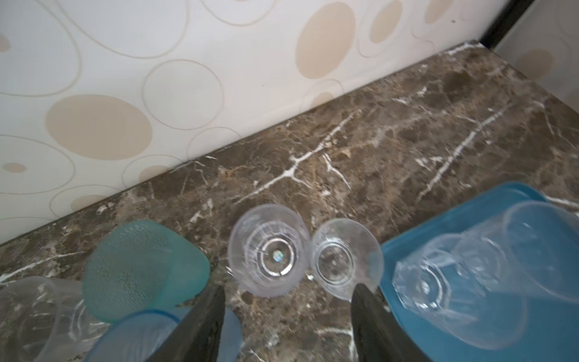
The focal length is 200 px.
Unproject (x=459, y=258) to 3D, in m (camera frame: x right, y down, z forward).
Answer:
(0.186, 0.079, 0.219)

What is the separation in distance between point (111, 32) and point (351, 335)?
0.403 m

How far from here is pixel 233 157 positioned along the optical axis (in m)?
0.355

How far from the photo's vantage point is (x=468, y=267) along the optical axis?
0.710 ft

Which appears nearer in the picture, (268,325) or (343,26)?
(268,325)

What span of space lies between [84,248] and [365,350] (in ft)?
1.326

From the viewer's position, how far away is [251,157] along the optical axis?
35.3 cm

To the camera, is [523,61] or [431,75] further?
[523,61]

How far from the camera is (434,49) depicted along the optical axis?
1.419ft

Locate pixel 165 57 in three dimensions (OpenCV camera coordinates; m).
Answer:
(-0.143, -0.134, 0.238)

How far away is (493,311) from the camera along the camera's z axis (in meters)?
0.187

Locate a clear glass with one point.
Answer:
[269,250]

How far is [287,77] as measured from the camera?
0.334m

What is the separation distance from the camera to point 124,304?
17.0 cm

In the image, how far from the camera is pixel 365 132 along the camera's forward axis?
1.186 ft

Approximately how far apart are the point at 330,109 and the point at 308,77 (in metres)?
0.071

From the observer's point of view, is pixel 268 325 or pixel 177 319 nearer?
pixel 177 319

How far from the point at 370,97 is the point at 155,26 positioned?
0.351 metres
